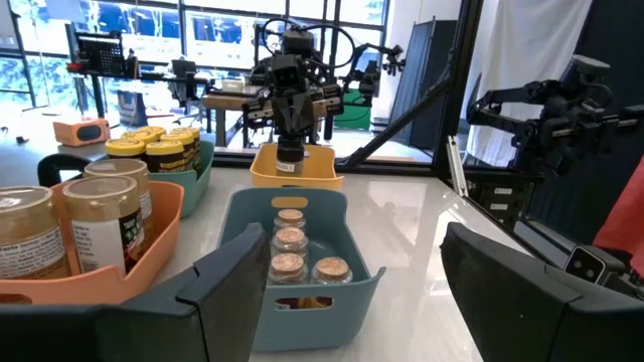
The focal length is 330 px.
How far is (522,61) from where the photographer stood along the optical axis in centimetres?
236.2

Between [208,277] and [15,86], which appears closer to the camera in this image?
[208,277]

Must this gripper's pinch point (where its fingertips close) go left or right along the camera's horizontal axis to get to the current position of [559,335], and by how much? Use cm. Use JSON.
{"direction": "right", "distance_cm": 3.3}

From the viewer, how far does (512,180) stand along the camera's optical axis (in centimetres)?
79.2

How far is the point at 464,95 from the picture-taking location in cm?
71.4

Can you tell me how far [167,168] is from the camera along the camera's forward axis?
0.470 meters

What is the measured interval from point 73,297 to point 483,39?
310.2cm

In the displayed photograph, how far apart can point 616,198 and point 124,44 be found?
4.190m

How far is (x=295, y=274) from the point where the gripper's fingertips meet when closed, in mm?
214

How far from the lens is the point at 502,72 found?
8.319 ft

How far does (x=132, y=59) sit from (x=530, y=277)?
3.804 metres

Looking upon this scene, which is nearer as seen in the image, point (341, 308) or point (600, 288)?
point (600, 288)

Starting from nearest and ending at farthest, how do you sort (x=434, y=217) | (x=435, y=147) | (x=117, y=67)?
(x=434, y=217) → (x=435, y=147) → (x=117, y=67)

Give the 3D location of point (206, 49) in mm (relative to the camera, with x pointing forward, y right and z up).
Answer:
(3263, -1192, 1355)

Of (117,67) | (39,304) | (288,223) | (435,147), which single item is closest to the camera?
(39,304)

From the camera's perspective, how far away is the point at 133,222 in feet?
1.033

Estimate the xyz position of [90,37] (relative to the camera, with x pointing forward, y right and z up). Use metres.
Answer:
(2.990, -2.182, 1.361)

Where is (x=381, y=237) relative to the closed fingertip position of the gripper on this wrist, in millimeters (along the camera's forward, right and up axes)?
(382, 75, -62)

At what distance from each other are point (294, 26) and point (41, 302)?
48.5 centimetres

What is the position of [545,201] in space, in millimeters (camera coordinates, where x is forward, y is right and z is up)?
(2399, 1642, -130)

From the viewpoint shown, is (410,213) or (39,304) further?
(410,213)

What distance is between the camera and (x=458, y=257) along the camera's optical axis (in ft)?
0.307

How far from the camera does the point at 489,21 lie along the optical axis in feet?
8.499

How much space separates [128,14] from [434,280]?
3.797 metres

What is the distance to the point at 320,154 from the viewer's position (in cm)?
59.7

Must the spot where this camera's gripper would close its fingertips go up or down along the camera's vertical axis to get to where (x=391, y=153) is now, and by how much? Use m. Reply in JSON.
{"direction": "up", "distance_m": 0.094}

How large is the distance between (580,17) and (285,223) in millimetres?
2450
